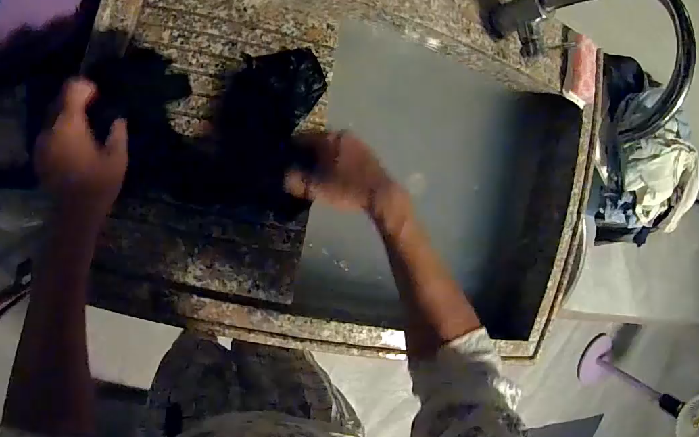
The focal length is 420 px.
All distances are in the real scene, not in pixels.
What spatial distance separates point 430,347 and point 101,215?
337 mm

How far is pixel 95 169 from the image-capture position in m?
0.30

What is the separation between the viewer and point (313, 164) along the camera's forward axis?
0.45 meters

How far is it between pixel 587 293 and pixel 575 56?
99.9cm

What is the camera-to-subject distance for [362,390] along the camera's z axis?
1.66 meters

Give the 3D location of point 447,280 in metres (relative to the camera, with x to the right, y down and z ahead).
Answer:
(0.100, 0.062, 0.410)

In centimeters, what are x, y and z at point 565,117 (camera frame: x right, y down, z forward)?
(46.1, -19.2, 76.5)

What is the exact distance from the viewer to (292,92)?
57.2cm

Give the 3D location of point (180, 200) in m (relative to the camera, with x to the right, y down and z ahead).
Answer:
(-0.220, -0.023, 0.512)

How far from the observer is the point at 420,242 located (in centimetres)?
41.0

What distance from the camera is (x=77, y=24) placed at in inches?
17.10

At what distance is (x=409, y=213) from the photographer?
1.364 feet

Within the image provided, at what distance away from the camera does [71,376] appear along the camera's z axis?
0.28m

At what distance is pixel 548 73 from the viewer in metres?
0.63
